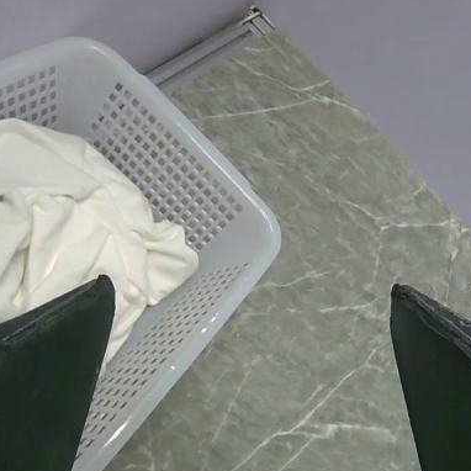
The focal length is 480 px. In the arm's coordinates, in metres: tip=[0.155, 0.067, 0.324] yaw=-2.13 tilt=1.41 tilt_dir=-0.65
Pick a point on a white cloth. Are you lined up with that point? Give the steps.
White cloth: at (22, 215)
Where the gripper would land if lowered vertically: (59, 417)
Error right in the picture ≈ -0.069 m
Error up in the picture ≈ 0.125 m
Picture right, in the arm's axes = (cos(yaw), sin(yaw)) = (cos(-2.13), sin(-2.13)) = (-0.531, -0.848)
Picture up, in the arm's axes = (-sin(yaw), cos(yaw)) = (0.848, -0.531)
Move = error right × picture right + error up × picture up = -0.069 × (-0.531, -0.848) + 0.125 × (0.848, -0.531) = (0.143, -0.008) m
Goal = tip + move = (0.155, 0.067) + (0.143, -0.008) = (0.298, 0.059) m
Length of the move = √(0.143² + (-0.008)²) = 0.143 m
Lined up (within 0.02 m)? 0.143 ≥ 0.02, so no
